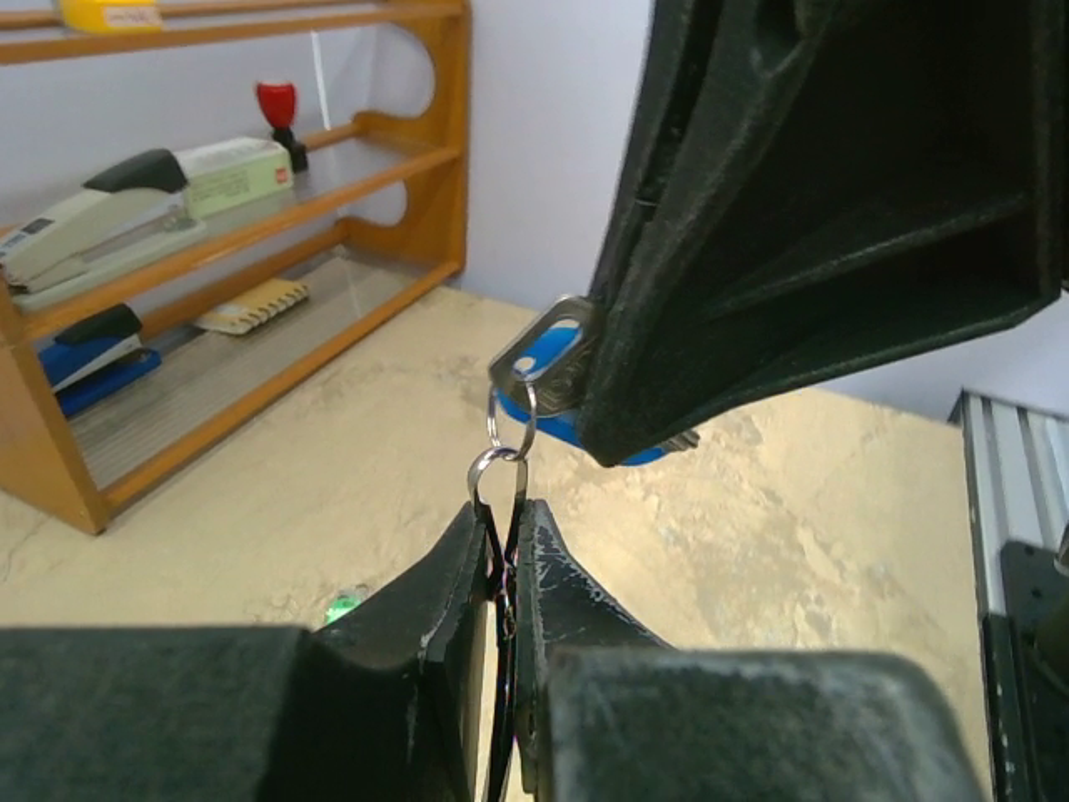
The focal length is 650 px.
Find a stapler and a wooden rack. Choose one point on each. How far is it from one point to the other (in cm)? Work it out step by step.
Stapler: pixel (124, 221), depth ≈ 42.5 cm
Wooden rack: pixel (50, 468), depth ≈ 41.0 cm
Difference across the image ≈ 16.6 cm
Depth difference = 42.5 - 41.0 = 1.5 cm
Distance = sqrt(difference across the image^2 + depth difference^2) = sqrt(16.6^2 + 1.5^2) = 16.7 cm
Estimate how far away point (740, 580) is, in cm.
43.9
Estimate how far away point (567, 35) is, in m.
0.606
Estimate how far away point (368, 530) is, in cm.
45.8
